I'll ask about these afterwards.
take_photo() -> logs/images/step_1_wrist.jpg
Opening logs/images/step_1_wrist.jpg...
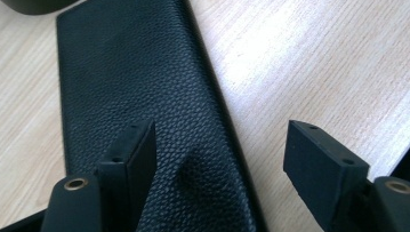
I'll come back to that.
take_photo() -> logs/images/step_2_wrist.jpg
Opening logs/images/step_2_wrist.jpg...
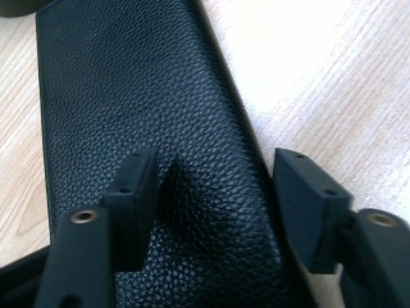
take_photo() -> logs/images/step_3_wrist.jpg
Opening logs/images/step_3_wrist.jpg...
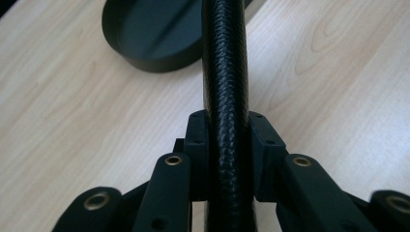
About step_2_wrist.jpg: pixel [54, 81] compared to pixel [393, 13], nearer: pixel [393, 13]
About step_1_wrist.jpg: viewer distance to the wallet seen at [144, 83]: 14.1 cm
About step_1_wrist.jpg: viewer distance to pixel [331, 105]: 12.8 cm
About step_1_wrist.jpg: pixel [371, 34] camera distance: 13.4 cm
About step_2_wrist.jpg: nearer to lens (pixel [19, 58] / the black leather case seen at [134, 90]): the black leather case seen at [134, 90]
